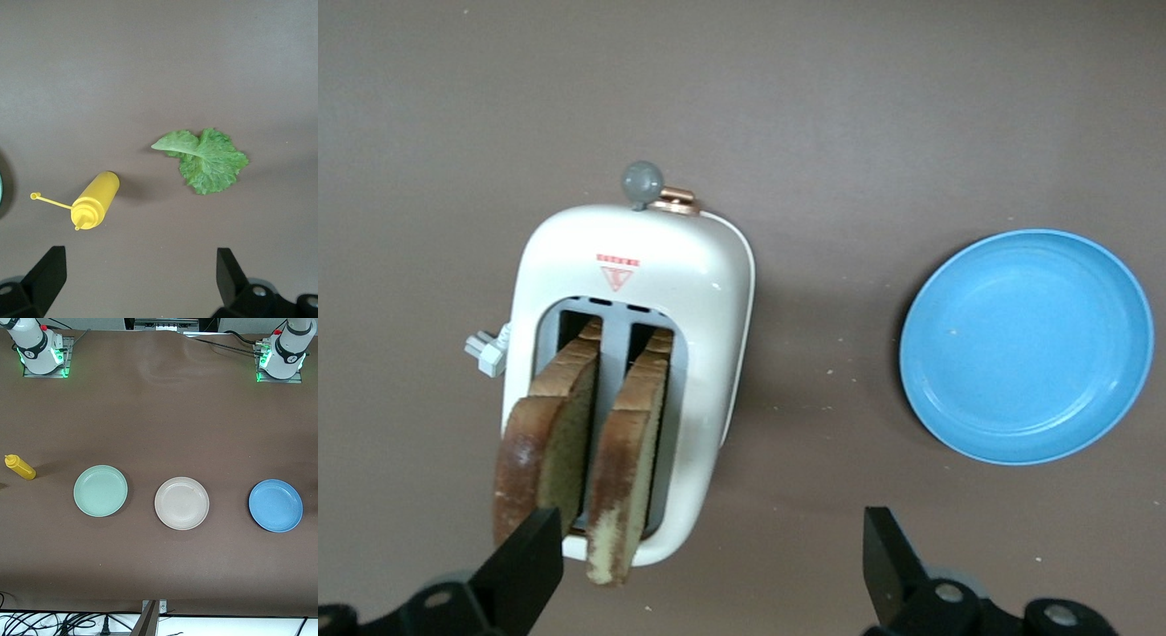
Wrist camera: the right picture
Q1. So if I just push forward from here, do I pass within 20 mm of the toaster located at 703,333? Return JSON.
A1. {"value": false}

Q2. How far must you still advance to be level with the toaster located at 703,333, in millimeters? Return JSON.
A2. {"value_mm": 127}

